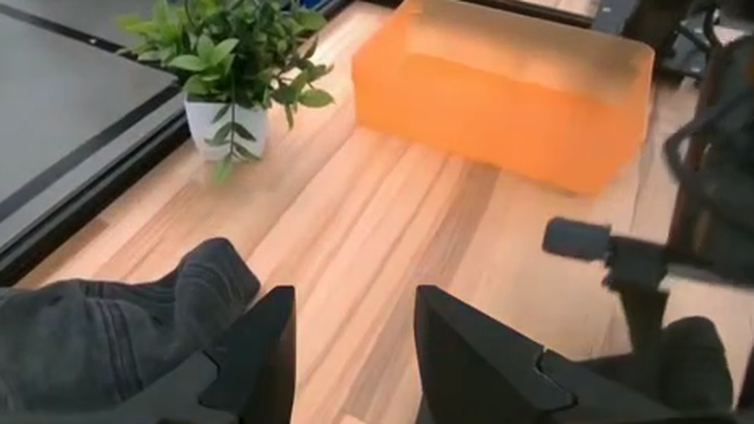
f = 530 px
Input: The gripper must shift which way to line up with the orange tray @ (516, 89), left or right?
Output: right
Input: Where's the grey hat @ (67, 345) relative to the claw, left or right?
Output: left
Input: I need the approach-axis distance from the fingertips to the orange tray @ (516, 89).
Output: 33.3 centimetres
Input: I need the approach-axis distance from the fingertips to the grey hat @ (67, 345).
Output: 14.2 centimetres
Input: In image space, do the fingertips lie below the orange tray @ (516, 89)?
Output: yes
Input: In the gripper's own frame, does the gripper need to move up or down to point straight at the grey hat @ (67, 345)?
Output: down
